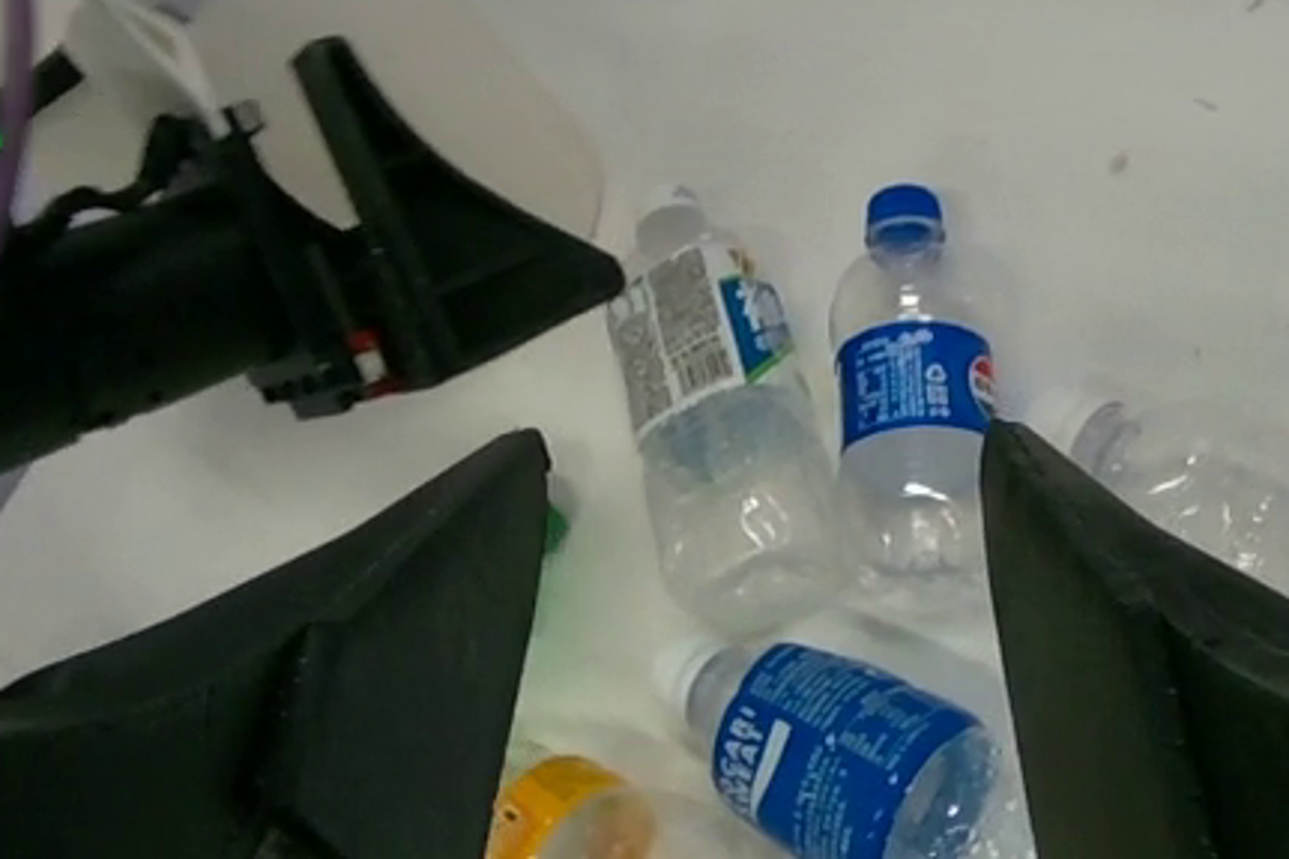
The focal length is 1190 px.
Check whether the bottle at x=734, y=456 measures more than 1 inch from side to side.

Yes.

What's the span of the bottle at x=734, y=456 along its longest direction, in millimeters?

194 millimeters.

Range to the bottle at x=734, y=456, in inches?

17.5 inches.

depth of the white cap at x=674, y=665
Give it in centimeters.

40.8 centimeters.

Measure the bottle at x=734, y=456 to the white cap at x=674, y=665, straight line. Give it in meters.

0.079 meters.

